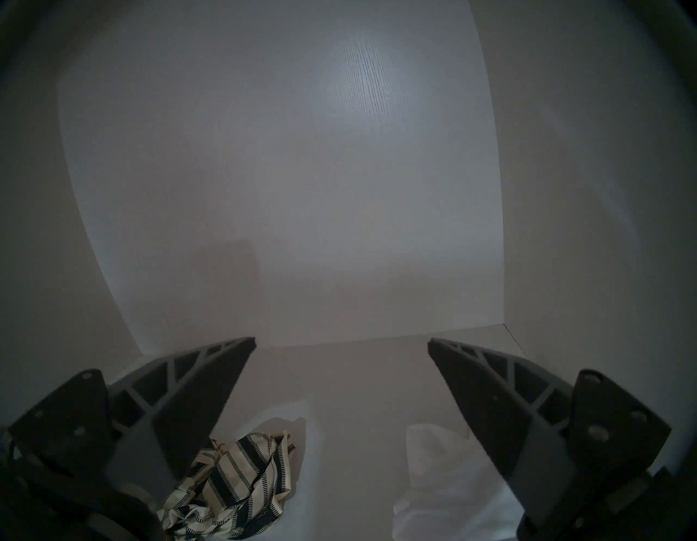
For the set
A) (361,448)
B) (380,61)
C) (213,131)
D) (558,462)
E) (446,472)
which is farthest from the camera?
(213,131)

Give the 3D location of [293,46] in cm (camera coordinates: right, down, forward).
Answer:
(-8.2, -35.5, 38.5)

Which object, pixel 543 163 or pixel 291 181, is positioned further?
pixel 291 181

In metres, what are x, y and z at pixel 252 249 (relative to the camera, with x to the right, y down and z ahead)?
(-0.185, -0.032, 0.524)

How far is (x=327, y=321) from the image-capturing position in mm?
556

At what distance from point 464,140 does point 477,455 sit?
437mm

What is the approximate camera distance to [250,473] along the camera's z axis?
0.916ft

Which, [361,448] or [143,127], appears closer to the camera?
[361,448]

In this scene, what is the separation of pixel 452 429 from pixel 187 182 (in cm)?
61.3

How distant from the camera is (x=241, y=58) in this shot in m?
0.400

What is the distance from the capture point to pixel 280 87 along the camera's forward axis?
41.1 cm

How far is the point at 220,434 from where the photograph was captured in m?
0.388

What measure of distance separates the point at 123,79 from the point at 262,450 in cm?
73.4

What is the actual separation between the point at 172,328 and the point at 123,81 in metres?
0.582

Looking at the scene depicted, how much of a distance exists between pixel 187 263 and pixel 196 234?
0.246ft

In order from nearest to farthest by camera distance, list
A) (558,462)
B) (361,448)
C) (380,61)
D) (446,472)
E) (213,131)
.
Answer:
(558,462), (446,472), (361,448), (380,61), (213,131)

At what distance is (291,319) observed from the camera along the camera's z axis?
1.861 ft

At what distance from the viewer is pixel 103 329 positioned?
0.596 meters

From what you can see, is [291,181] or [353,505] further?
[291,181]

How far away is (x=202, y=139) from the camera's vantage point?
46.0cm

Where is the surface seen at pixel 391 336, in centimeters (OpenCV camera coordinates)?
(9.8, 14.6, 54.5)

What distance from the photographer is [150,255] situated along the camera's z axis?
1.868 ft

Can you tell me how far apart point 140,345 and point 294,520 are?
0.691 m
